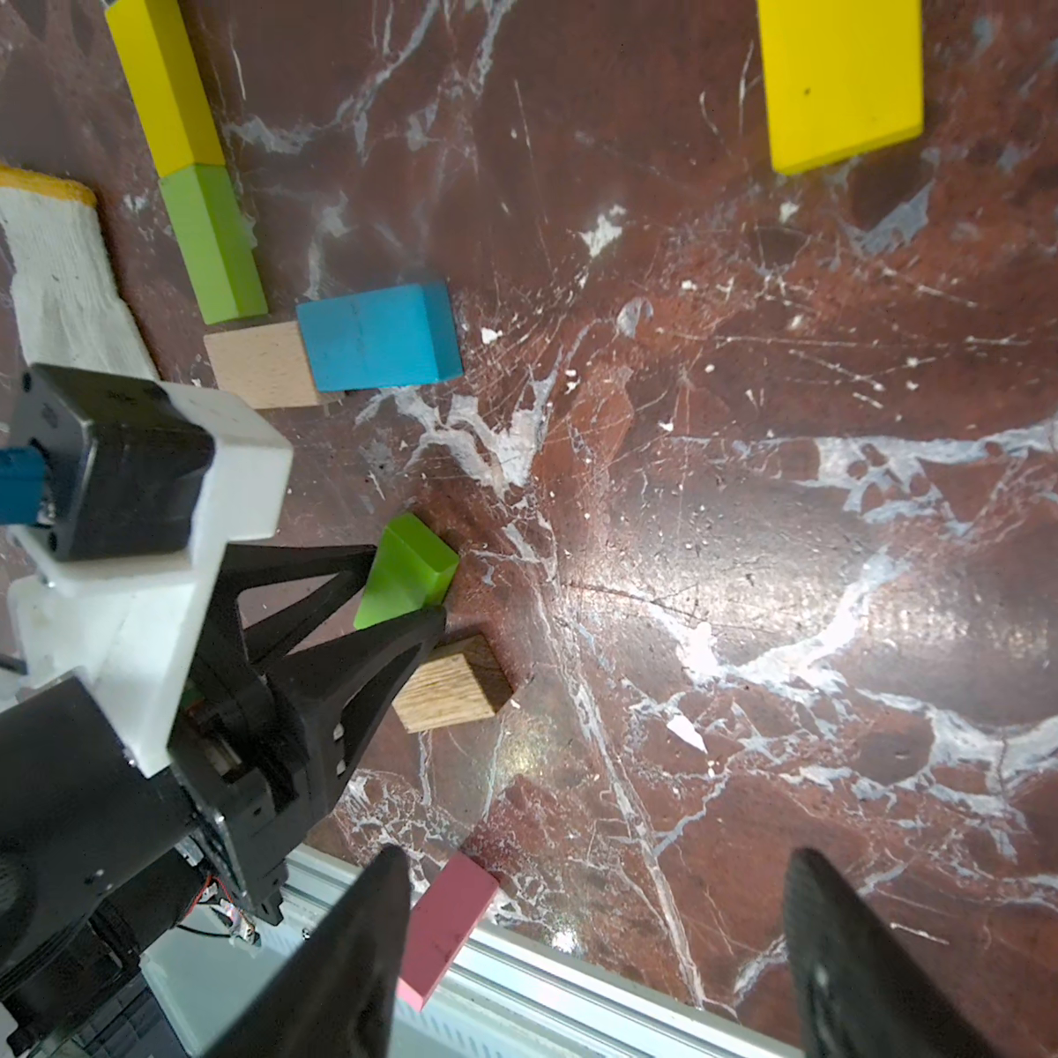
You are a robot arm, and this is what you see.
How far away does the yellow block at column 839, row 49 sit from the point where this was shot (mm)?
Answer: That's 122 millimetres.
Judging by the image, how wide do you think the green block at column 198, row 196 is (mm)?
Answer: 27 millimetres wide.
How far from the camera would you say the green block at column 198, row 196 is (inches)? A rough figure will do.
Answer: I'd estimate 9 inches.
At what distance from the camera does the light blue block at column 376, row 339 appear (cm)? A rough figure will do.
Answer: Depth: 20 centimetres.
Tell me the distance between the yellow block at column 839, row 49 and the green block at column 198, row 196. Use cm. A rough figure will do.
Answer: They're about 22 centimetres apart.
